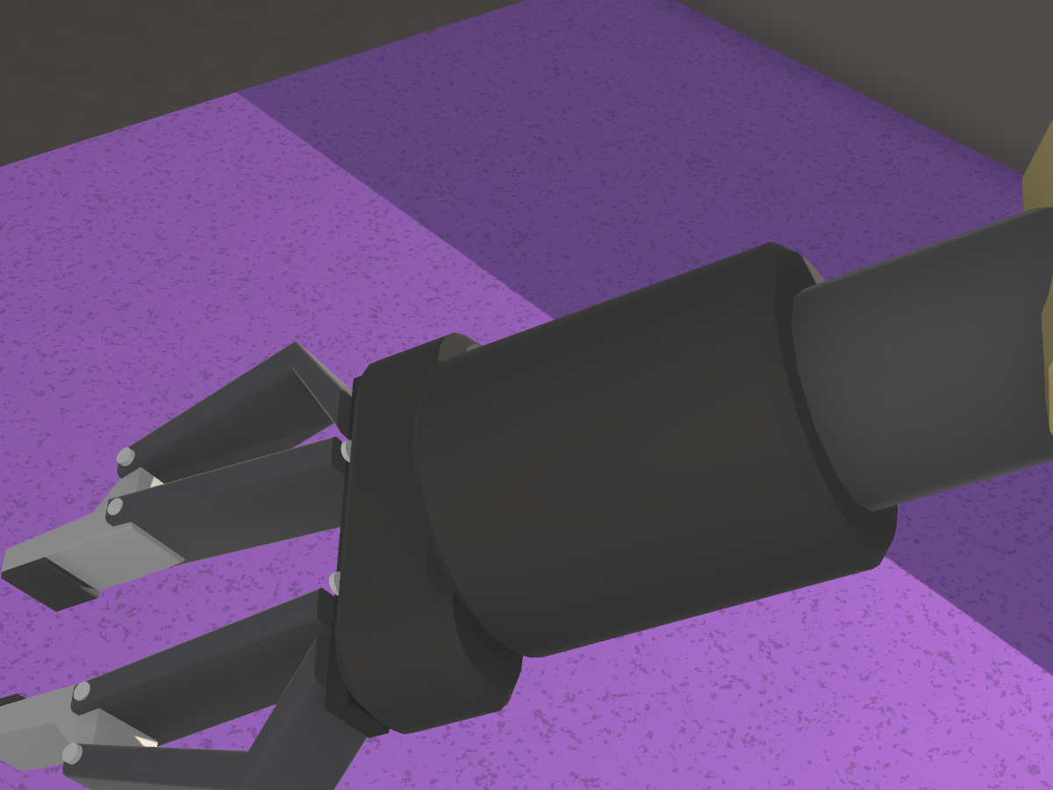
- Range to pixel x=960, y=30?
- 127.7 centimetres
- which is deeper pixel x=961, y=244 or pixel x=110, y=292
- pixel x=110, y=292
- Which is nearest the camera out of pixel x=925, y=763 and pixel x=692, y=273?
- pixel x=692, y=273
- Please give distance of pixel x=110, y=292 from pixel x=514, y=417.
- 84.3 centimetres
